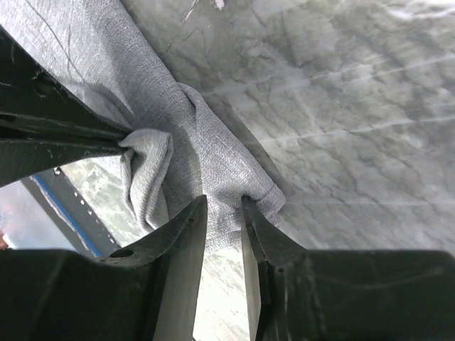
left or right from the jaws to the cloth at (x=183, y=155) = left
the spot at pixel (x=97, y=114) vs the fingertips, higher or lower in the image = higher
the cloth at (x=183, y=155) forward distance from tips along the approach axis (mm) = 26
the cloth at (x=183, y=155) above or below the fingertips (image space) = above
